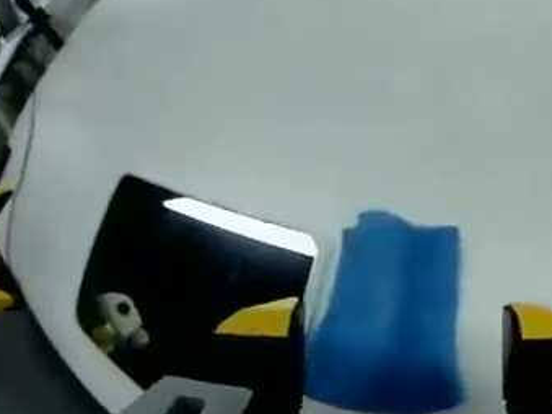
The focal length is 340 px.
Input: Given the point at <168, 157> and the point at <372, 105>, return the one closer to the camera.
Output: The point at <372, 105>
Input: Q: distance between the point at <168, 157> and the point at <372, 105>?
Output: Around 19.2 centimeters
Input: So how far away from us is the point at <547, 116> in this picture?
Output: Around 17.3 centimeters
Input: Which of the point at <222, 18> or the point at <520, 219> is the shorter distance from the camera?
Output: The point at <520, 219>
Input: Find which of the point at <360, 13> and the point at <305, 250> lies farther from the camera.
Output: The point at <360, 13>
Input: How far are the point at <520, 219> and the point at <305, 250> from each other?
Output: Around 13.3 centimeters
